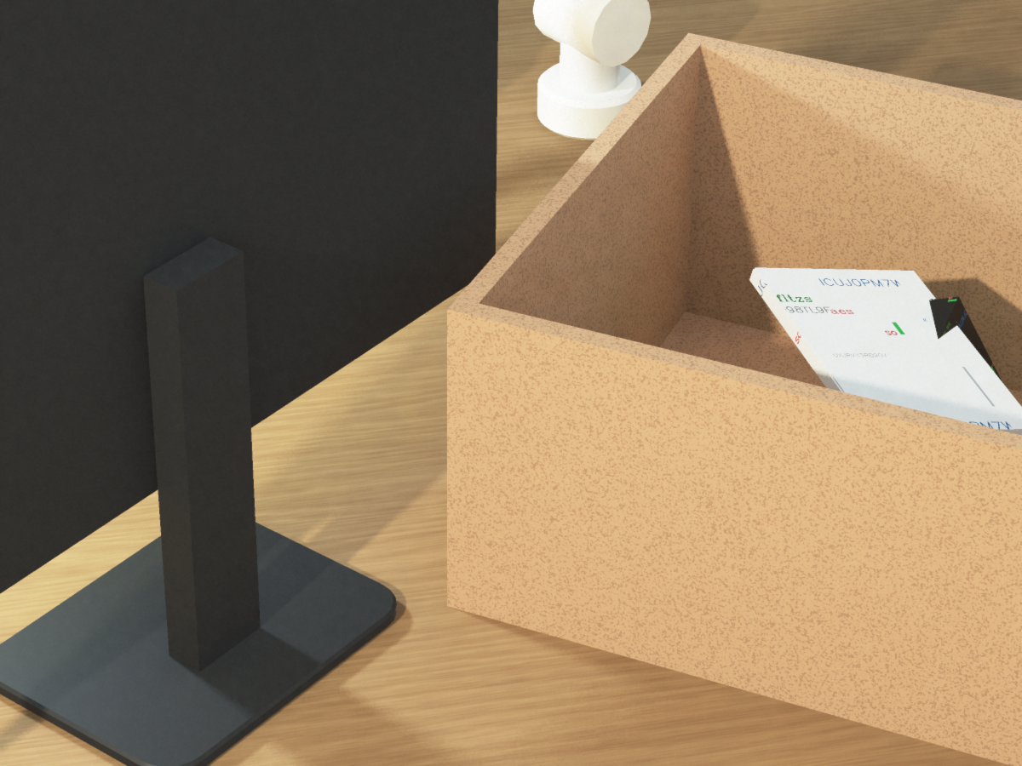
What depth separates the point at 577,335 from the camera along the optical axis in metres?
1.648

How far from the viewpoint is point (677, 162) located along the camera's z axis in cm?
197.7

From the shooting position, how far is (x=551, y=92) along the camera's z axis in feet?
7.542

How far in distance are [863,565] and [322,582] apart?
1.170 feet

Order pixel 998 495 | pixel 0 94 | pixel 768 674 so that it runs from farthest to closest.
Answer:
pixel 768 674
pixel 998 495
pixel 0 94

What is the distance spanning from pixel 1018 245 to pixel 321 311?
507 millimetres

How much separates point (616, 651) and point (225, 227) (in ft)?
1.192

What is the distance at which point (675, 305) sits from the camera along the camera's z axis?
2.054 m

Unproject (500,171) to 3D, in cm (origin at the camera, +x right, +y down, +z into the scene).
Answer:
(-0.8, -16.8, 226.0)

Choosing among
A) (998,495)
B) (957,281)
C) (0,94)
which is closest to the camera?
(0,94)

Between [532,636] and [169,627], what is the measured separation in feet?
0.740

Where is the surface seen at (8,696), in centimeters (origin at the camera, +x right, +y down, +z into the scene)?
(-30.1, 18.8, 170.6)

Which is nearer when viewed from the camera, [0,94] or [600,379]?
[0,94]

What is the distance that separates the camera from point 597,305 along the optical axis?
1886mm

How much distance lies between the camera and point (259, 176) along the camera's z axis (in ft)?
5.376

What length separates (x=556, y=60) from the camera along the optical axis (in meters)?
2.423

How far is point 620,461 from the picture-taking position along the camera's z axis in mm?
1676

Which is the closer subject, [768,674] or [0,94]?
[0,94]

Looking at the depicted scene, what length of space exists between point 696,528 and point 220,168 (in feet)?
1.148

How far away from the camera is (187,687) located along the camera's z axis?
170.6 centimetres

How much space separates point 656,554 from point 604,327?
0.832 feet

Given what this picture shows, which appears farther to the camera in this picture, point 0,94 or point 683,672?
point 683,672

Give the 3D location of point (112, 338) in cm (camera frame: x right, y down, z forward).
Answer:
(-22.1, -2.5, 158.2)
